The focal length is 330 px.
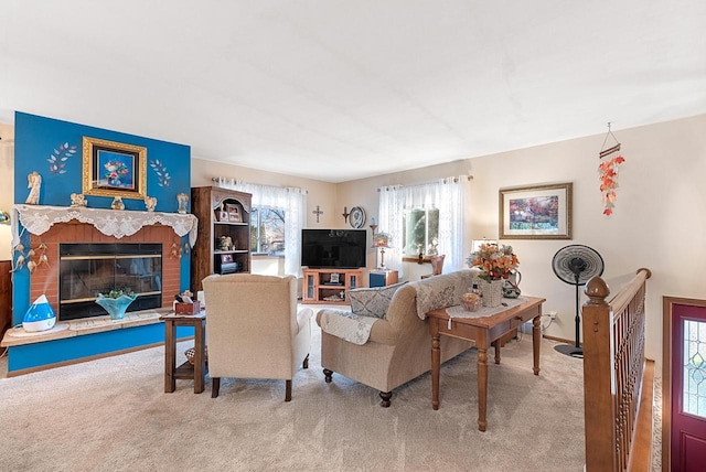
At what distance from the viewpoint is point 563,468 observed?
1767mm

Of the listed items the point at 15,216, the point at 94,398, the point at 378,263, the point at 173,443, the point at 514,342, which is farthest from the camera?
the point at 378,263

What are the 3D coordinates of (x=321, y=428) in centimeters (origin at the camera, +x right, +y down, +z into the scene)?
(-20, 125, 211)

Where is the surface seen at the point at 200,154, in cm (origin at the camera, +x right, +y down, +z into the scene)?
(-214, -113, 455)

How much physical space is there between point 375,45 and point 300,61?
51 cm

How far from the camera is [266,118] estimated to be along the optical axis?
10.3 ft

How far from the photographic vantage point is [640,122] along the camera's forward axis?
10.6 feet

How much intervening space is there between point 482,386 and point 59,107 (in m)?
4.18

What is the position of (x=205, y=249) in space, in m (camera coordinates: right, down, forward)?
(-1.94, 0.18, 4.30)

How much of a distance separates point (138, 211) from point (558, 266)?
4.78 metres

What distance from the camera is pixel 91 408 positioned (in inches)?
92.7

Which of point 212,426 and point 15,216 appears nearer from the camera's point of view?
point 212,426

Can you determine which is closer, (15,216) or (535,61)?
(535,61)

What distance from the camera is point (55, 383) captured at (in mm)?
2756

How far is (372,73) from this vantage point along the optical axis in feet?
7.42

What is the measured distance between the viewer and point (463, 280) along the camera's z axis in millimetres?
2762

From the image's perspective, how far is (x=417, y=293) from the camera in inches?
91.0

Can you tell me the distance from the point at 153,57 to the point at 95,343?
2.86 metres

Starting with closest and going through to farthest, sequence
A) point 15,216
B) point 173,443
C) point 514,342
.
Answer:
point 173,443 < point 15,216 < point 514,342

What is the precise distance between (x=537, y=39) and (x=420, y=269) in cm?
383

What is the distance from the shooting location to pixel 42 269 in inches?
127

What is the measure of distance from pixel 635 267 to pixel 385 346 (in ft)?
9.51

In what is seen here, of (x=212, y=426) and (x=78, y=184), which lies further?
(x=78, y=184)
